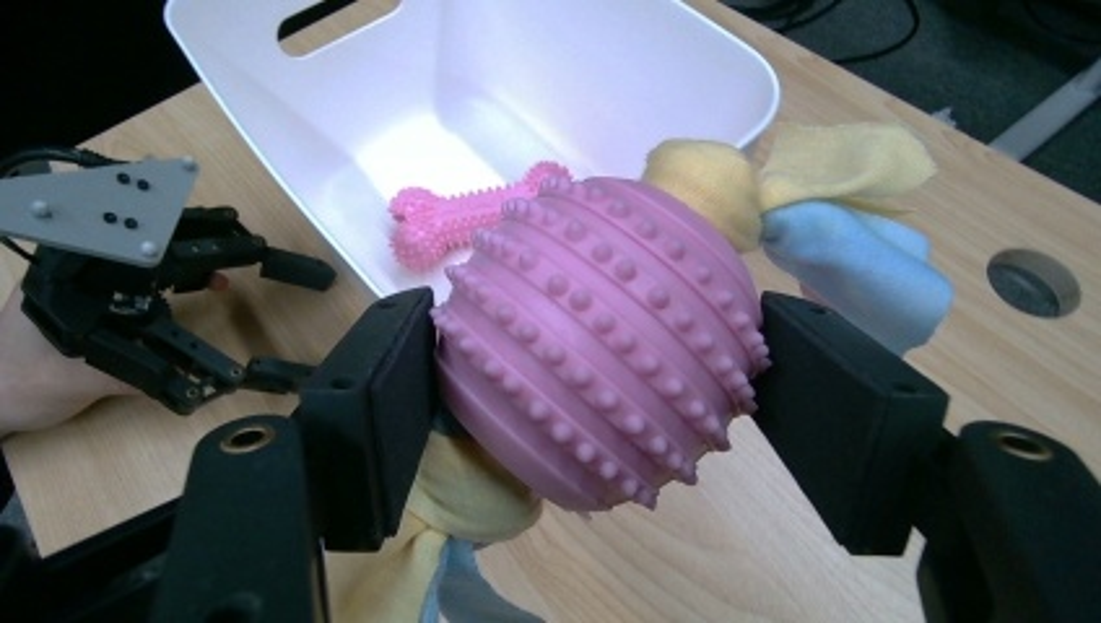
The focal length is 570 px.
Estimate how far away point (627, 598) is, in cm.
26.4
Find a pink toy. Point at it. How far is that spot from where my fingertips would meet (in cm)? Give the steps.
Where the fingertips would meet: pixel (594, 344), depth ≈ 11.2 cm
Pink toy: pixel (601, 356), depth ≈ 7.9 cm
Ahead = object depth - fingertip depth = 7.9 - 11.2 = -3.3 cm
Right of the fingertips ≈ -0.2 cm
Down from the fingertips ≈ 0.0 cm
Distance = √(ahead² + right² + down²) = √((-3.3)² + (-0.2)² + 0.0²) = 3.3 cm
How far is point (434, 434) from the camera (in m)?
0.091
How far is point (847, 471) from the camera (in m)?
0.074
